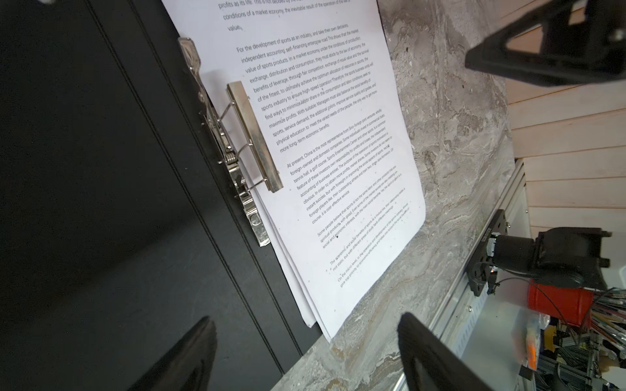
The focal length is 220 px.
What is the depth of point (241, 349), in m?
0.165
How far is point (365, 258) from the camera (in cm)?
24.2
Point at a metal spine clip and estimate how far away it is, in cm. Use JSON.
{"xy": [240, 102], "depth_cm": 13.7}
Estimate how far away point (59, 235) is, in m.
0.111
